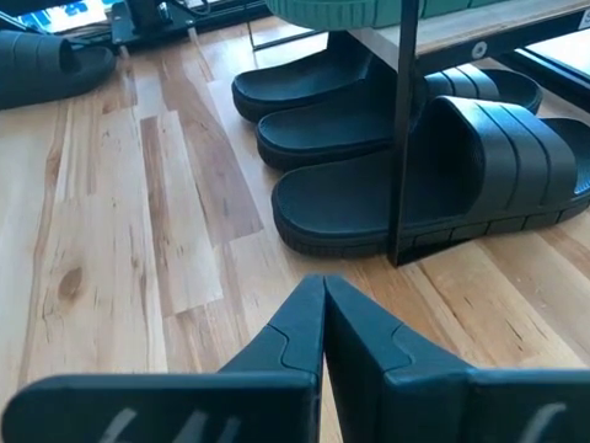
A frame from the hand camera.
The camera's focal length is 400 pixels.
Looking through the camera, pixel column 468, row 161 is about 275 mm away.
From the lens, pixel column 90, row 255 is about 312 mm away.
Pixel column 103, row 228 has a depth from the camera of 333 mm.
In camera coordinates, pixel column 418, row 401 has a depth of 46 mm.
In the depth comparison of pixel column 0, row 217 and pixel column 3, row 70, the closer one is pixel column 0, row 217.
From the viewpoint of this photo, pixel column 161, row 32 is 595 mm away.
